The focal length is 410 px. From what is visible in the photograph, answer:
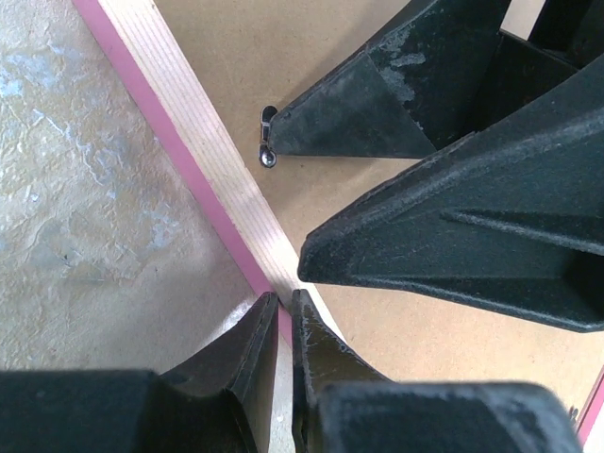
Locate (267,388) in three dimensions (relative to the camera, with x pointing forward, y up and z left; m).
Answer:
(0.101, -0.041, 0.009)

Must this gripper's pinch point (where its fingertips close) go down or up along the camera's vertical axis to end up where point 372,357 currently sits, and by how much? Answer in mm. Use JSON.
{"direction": "down", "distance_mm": 36}

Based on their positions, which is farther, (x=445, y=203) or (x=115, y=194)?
(x=115, y=194)

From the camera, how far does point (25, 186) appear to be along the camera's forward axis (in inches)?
4.74

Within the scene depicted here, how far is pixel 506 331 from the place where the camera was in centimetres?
25.9

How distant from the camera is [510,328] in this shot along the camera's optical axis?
0.26m

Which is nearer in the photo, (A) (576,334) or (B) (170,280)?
(B) (170,280)

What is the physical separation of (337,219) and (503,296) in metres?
0.05

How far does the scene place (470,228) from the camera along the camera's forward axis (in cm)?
9.3

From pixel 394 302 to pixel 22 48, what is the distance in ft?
0.58

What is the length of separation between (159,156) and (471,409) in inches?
5.24

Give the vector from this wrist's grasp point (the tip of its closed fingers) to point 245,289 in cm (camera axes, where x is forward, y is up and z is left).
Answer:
(1.3, 0.2, 1.6)

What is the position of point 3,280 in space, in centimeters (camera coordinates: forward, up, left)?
(11.7, -1.6, 8.7)

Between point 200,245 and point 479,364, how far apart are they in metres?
0.19

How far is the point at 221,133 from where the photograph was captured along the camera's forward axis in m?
0.13

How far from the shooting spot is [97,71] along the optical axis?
0.13 metres

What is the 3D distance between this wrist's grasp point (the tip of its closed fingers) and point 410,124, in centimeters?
8.1

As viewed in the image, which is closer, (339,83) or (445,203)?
(445,203)

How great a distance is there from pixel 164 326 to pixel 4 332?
4.6 centimetres

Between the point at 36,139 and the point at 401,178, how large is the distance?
0.354 feet

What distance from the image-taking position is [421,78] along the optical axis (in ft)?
0.47

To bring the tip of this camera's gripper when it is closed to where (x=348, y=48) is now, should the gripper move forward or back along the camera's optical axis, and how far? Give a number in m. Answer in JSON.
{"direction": "forward", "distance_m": 0.028}

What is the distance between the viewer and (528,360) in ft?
0.90

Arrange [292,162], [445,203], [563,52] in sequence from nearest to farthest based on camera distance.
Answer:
[445,203]
[563,52]
[292,162]

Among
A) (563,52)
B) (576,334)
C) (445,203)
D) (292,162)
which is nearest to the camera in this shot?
(445,203)

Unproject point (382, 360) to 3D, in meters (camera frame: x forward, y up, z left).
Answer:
(0.197, -0.066, -0.039)

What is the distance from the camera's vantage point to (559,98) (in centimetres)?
7.8
